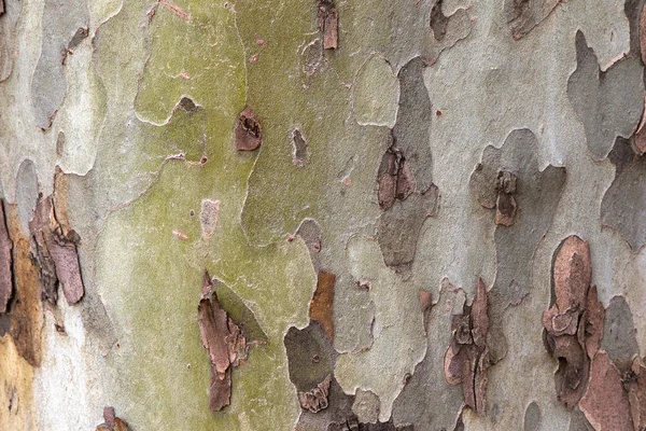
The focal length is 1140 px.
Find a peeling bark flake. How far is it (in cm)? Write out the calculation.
Position in the image: (573, 318)
Edges: (571, 406), (573, 236)
Span in pixels = sqrt((573 - 571)**2 + (406 - 236)**2) = 170 px
Real span ~ 10.0 cm
Distance = focal length * real span / span in pixels = 1140 * 10.0 / 170 = 67.1 cm
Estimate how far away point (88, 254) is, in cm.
66.0
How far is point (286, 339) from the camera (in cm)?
65.3
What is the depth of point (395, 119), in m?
0.659
